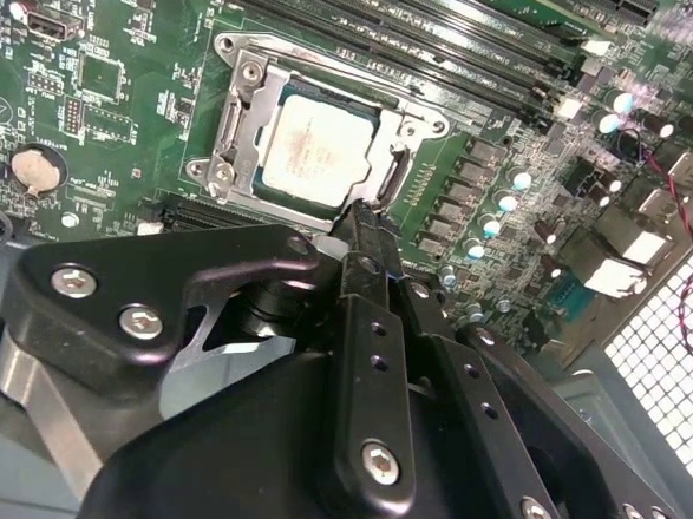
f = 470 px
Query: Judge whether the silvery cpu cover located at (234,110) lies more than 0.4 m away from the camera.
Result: no
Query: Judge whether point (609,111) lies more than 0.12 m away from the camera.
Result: yes
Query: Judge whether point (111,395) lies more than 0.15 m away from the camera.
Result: no
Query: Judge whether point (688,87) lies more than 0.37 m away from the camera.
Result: no
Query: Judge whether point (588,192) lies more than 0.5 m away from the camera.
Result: no
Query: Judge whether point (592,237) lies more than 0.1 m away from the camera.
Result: yes
